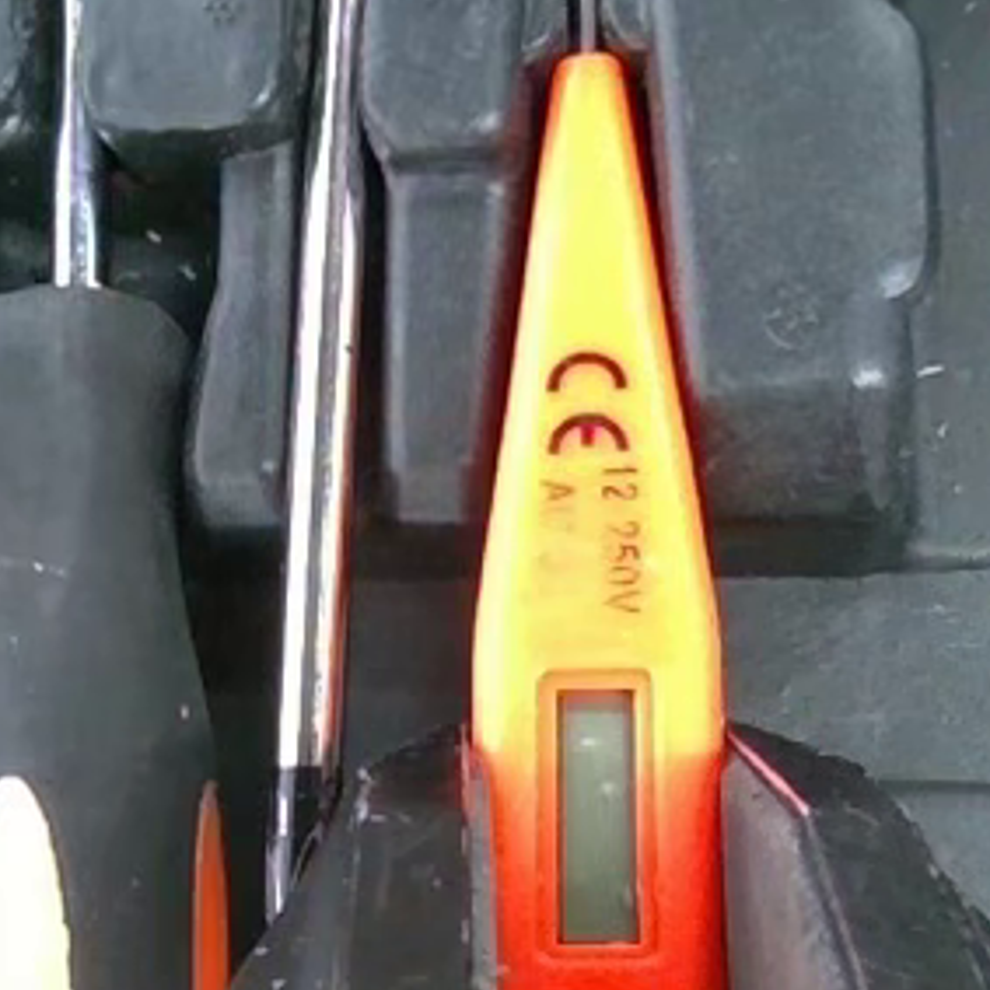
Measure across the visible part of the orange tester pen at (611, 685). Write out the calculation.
Real size ~ 1.6 cm
Endpoints: (475, 689), (717, 683)
Apparent size = sqrt((717 - 475)**2 + (689 - 683)**2) = 242 px
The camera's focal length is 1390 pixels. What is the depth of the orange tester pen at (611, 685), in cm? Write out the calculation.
Depth = focal length * real size / apparent size = 1390 * 1.6 / 242 = 9.2 cm
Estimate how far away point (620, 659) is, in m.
0.092
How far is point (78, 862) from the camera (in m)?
0.099
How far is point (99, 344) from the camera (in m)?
0.104
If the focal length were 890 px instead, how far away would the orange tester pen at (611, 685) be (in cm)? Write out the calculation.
Depth = focal length * real size / apparent size = 890 * 1.6 / 242 = 5.9 cm
